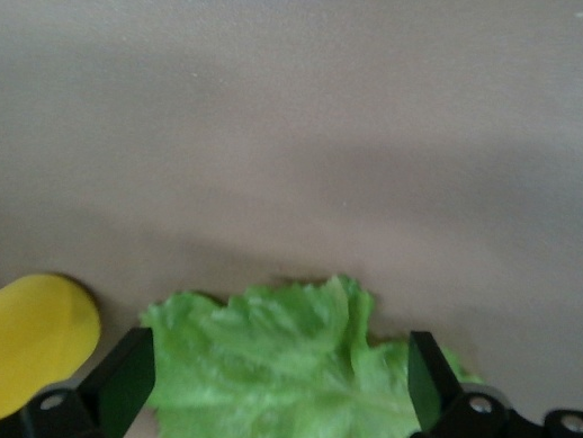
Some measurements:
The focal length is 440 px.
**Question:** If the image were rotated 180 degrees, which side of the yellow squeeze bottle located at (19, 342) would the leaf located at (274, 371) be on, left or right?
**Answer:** Left.

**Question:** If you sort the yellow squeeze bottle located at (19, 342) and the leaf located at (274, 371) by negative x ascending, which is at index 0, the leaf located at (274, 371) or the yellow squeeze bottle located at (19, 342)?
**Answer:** The leaf.

